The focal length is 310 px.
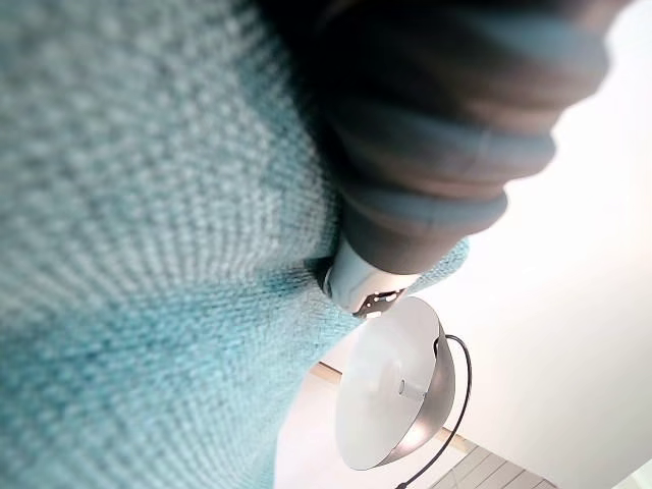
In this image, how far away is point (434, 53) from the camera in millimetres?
48

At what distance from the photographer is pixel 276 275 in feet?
0.281

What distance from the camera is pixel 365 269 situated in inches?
3.35

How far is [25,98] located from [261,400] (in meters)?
0.094

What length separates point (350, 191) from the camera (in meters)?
0.071

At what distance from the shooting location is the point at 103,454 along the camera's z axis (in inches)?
2.35

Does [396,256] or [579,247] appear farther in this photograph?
[579,247]

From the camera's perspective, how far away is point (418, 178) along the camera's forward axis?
0.062m

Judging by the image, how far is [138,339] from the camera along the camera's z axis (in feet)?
0.208

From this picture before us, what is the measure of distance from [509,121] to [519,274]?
84.0cm

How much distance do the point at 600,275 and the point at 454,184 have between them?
938 mm

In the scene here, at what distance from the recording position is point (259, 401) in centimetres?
10.0

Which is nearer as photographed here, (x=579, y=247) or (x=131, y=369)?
(x=131, y=369)

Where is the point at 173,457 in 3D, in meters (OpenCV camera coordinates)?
(-0.038, 0.049, 0.073)

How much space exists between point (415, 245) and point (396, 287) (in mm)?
19

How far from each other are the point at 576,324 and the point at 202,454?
3.316 feet

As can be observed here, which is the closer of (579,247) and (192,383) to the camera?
(192,383)

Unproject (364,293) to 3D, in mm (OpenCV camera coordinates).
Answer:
(9, 12, 93)

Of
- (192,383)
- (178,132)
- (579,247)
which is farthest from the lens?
(579,247)

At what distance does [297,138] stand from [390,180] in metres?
0.022

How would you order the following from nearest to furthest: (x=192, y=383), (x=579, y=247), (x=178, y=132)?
(x=178, y=132) → (x=192, y=383) → (x=579, y=247)

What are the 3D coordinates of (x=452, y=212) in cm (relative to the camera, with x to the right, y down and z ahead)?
(2.6, -0.9, 6.7)

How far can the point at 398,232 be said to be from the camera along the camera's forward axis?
0.072 m
